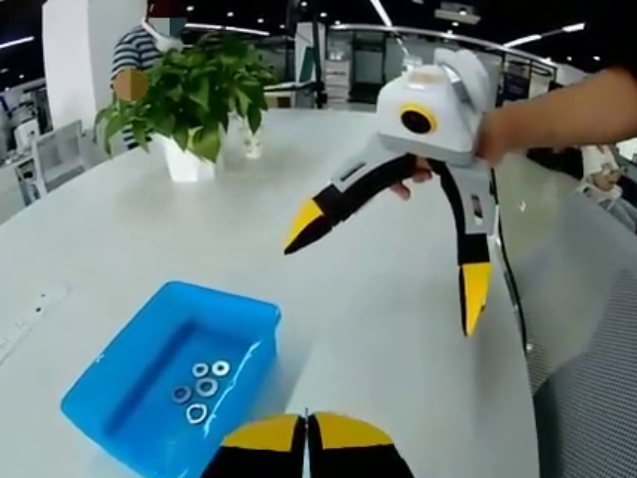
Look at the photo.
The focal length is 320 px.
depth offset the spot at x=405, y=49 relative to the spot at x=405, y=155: 505.7 centimetres
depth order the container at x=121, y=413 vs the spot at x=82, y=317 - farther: the spot at x=82, y=317
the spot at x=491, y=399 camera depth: 22.2 centimetres
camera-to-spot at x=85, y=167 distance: 193.9 centimetres
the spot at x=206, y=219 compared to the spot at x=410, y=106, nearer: the spot at x=410, y=106
